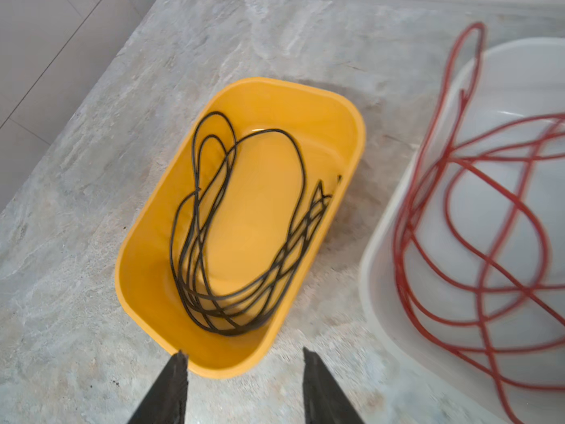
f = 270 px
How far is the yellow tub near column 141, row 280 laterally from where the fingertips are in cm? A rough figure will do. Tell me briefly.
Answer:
Should be 10cm to the left.
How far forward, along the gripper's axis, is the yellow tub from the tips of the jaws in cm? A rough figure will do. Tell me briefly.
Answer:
Roughly 16cm.
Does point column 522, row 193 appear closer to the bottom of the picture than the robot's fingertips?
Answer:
No.
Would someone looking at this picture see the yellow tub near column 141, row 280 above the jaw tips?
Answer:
Yes.
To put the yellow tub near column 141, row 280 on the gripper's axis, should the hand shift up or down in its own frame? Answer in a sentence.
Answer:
Go down.
